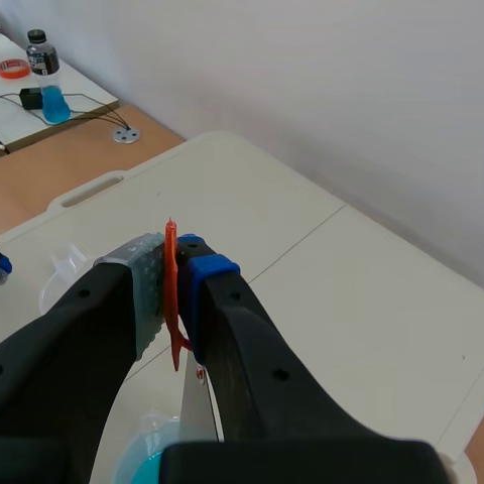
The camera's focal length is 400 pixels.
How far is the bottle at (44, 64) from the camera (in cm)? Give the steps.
Real size ~ 22.7 cm
Endpoints: (36, 29), (59, 122)
Size in the image = sqrt((59 - 36)**2 + (122 - 29)**2) = 96 px
Depth = focal length * real size / size in the image = 400 * 22.7 / 96 = 94.6 cm
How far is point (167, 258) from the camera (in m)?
0.120
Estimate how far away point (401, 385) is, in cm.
41.8
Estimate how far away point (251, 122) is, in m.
0.838
